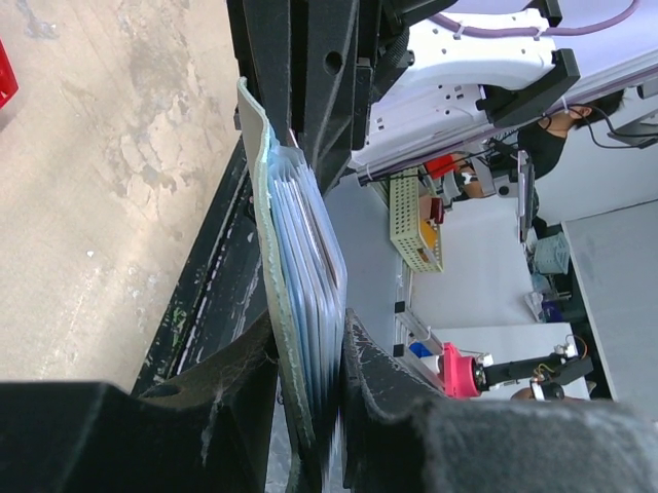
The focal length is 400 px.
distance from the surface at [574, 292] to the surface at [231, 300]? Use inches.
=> About 119.7 inches.
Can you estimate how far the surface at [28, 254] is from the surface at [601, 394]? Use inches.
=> My estimate is 120.6 inches.
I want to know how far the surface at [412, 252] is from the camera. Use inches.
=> The surface at [412, 252] sits about 41.5 inches away.
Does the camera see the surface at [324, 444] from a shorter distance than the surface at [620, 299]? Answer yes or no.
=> yes
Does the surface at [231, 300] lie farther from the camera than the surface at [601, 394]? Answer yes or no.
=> no
